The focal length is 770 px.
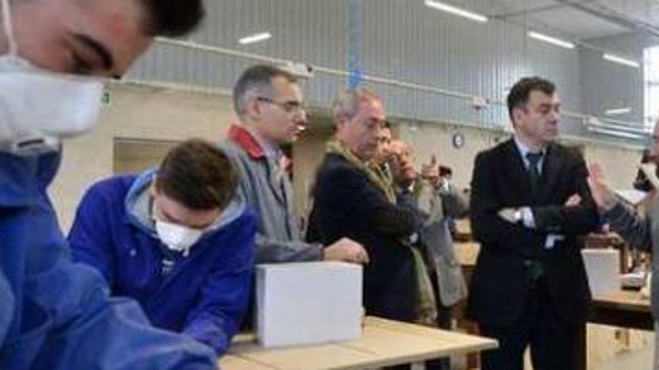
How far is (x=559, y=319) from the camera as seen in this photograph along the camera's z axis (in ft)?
8.93

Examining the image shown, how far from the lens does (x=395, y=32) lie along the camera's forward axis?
11157 millimetres

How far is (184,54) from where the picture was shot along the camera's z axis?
353 inches

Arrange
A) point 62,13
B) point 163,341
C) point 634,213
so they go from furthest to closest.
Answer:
point 634,213, point 163,341, point 62,13

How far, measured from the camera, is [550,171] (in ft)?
9.11

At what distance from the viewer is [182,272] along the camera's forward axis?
80.3 inches

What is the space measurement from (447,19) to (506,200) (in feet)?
31.4

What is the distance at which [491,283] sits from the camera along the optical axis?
8.83 ft

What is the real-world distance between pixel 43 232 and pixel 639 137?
546 inches

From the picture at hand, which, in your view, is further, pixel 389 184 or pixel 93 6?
pixel 389 184

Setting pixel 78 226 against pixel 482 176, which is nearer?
pixel 78 226

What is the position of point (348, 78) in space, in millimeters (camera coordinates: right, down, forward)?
(300, -1327, 9774)

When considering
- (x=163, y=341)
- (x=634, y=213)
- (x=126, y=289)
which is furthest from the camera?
(x=634, y=213)

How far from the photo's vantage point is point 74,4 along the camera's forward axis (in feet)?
2.70

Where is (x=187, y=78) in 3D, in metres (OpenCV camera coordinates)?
(-1.46, -1.16, 8.97)

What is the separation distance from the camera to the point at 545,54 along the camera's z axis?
13837 mm

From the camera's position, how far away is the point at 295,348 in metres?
2.11

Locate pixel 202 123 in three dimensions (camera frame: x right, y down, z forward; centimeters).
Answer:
(-131, -68, 894)

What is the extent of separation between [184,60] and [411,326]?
276 inches

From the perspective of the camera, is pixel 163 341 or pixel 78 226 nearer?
pixel 163 341

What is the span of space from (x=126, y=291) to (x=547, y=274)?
56.2 inches

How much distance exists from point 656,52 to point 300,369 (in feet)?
44.1

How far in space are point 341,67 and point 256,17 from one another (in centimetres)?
142
